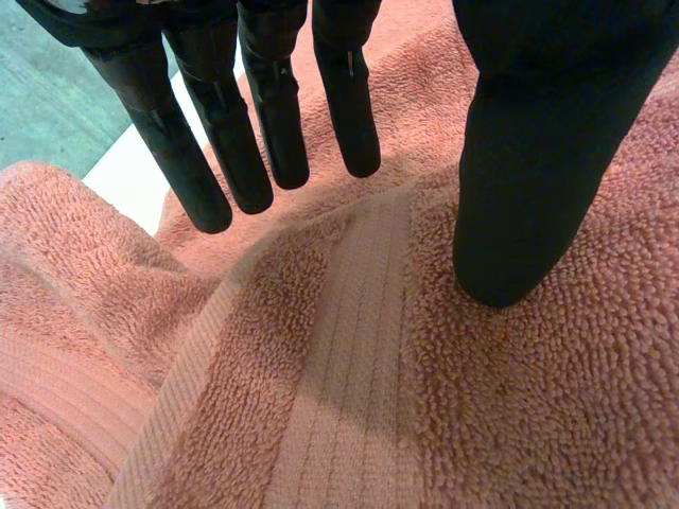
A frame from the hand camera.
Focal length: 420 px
[INFO] closer to viewer point 143,170 vs point 75,86: point 143,170
[INFO] point 76,145 depth estimate: 53 centimeters
[INFO] point 9,141 z-depth: 48 centimeters
[INFO] estimated depth of point 48,56: 49 centimeters
[INFO] viewer distance to point 44,85: 49 centimeters
[INFO] distance from camera to point 66,118: 51 centimeters
